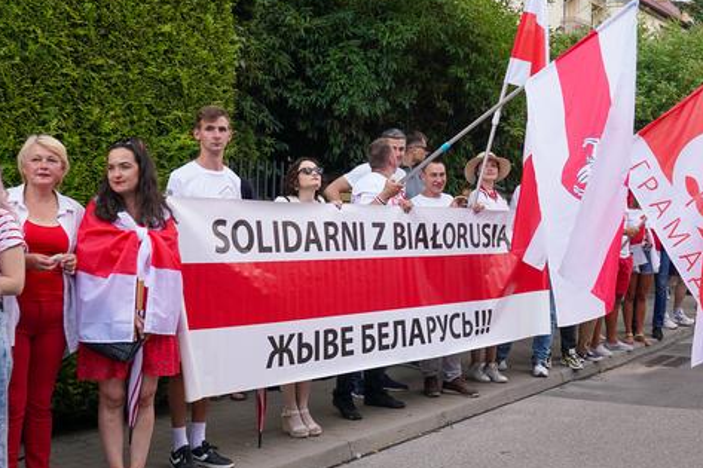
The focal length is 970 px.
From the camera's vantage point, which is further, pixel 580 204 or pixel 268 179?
pixel 268 179

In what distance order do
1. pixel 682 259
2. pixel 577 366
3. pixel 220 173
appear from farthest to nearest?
pixel 577 366, pixel 682 259, pixel 220 173

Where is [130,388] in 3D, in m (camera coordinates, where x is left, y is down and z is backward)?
(1.20, 0.84, -5.28)

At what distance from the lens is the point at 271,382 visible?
6.44 metres

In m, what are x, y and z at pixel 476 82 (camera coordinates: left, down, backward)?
(-1.69, -2.05, -13.11)

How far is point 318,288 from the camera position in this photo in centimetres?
687

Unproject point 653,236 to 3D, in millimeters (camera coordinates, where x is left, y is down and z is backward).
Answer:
(-3577, 35, -11480)

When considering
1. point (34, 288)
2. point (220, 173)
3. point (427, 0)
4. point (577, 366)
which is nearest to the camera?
point (34, 288)

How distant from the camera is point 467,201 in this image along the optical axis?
8.71 m

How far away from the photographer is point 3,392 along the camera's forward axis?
4.65 meters

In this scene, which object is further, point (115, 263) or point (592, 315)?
point (592, 315)

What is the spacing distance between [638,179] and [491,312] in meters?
1.78

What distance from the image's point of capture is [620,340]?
465 inches

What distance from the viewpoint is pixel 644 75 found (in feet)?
63.1

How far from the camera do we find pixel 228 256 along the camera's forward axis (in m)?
6.22

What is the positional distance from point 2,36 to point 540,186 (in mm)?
3926

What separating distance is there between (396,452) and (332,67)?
260 inches

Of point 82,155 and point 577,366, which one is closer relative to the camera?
point 82,155

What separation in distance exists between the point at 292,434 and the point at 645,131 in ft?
14.0

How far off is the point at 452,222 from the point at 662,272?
5.09 m

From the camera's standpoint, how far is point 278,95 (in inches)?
497

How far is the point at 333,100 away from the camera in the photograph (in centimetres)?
1251

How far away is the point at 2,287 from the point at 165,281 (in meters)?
1.00
